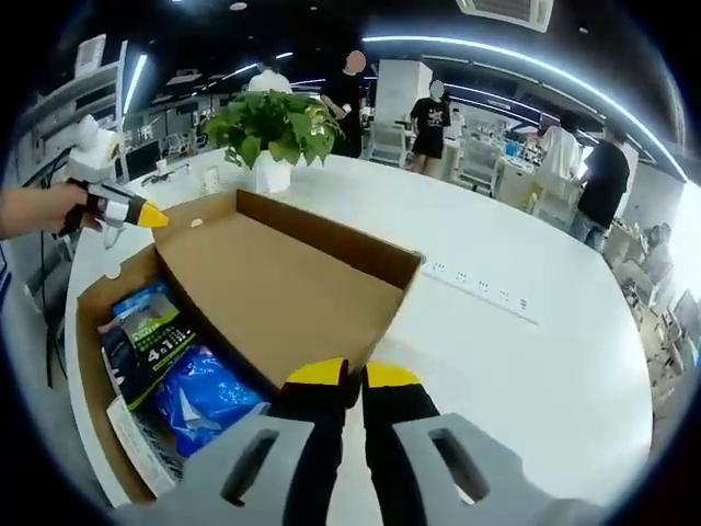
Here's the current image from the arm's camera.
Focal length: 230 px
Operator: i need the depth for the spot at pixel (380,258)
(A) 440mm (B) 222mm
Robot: B
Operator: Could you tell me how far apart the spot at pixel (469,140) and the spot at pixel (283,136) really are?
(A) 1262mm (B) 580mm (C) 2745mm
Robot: C
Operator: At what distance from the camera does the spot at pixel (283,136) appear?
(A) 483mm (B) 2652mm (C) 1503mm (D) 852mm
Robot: A
